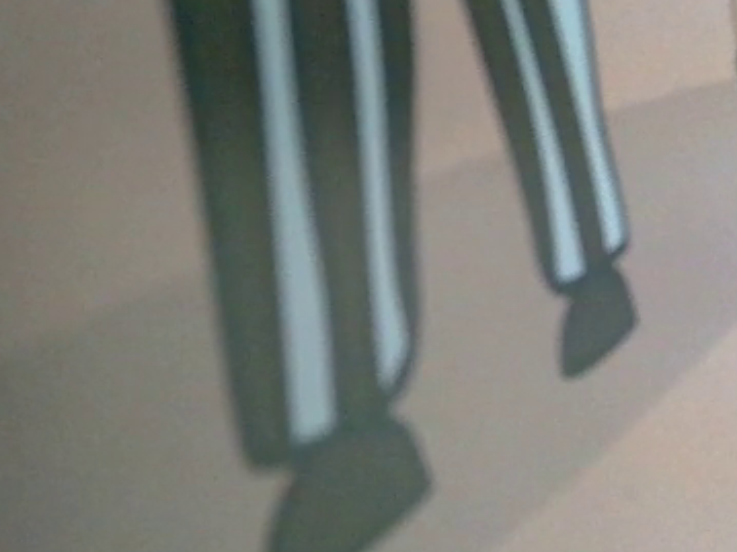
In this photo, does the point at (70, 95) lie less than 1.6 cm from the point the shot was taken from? No.
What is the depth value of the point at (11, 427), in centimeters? 3.4 cm.
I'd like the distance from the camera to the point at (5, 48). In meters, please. 0.034 m.
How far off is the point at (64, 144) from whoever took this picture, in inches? 1.4 in.
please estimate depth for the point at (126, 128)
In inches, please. 1.5 in.
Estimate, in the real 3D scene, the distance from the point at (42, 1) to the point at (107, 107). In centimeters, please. 0.5 cm.
